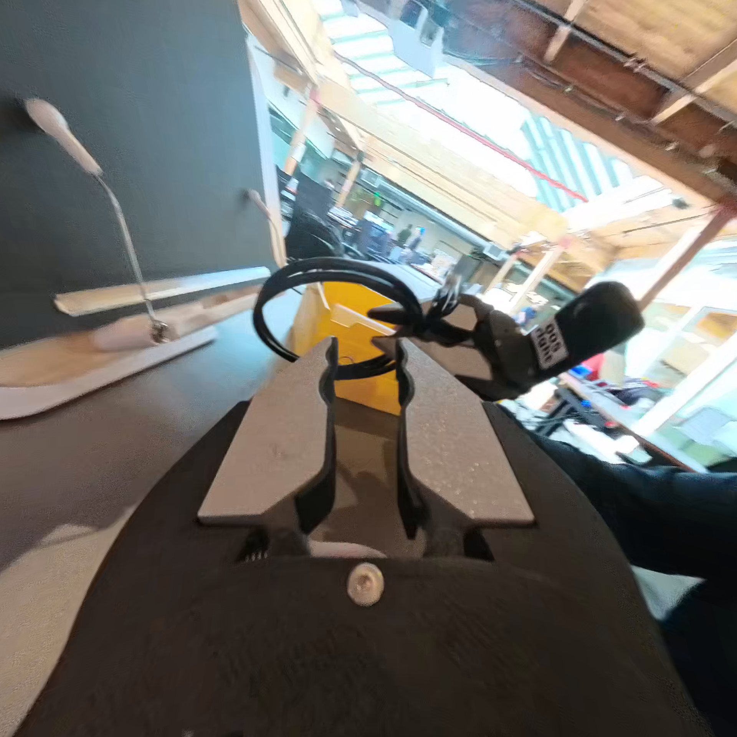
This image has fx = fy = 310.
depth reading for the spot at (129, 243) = 15 centimetres
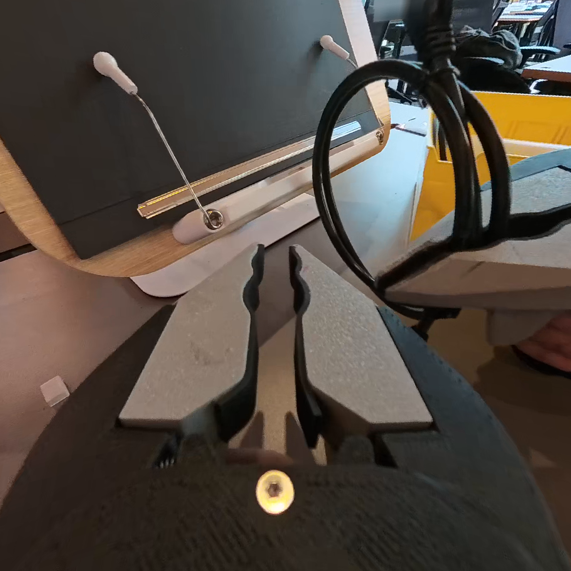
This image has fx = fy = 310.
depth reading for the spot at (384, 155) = 49 centimetres
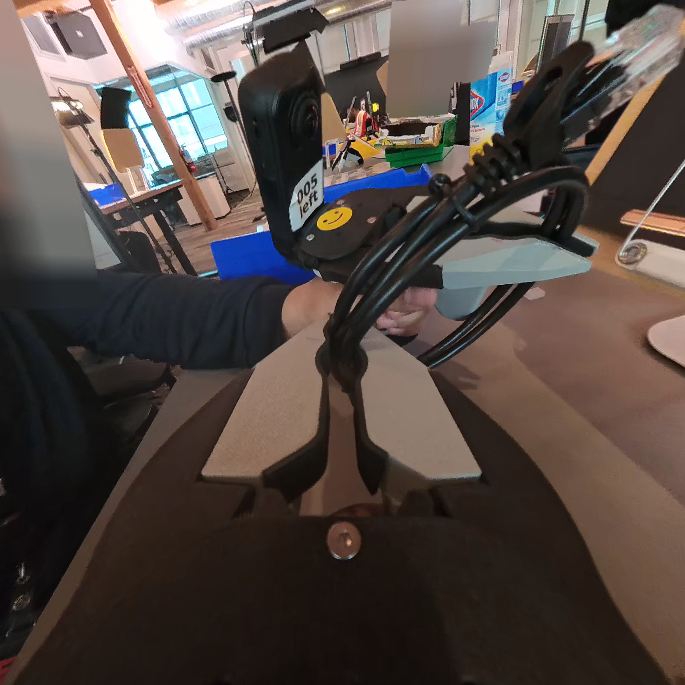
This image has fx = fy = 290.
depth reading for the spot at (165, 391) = 164 centimetres
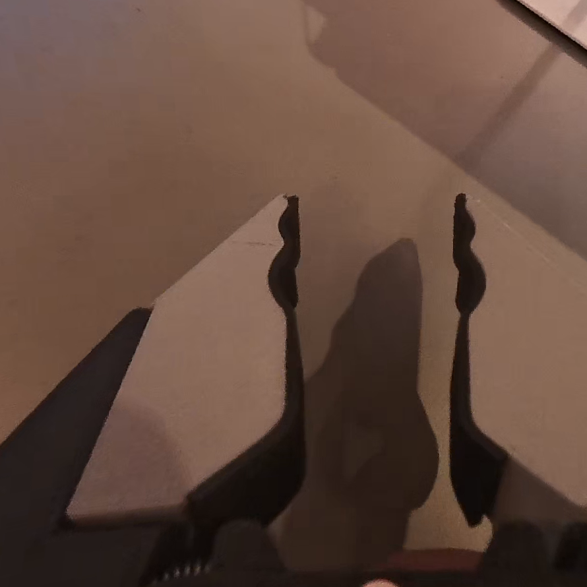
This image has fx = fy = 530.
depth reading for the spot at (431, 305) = 17 centimetres
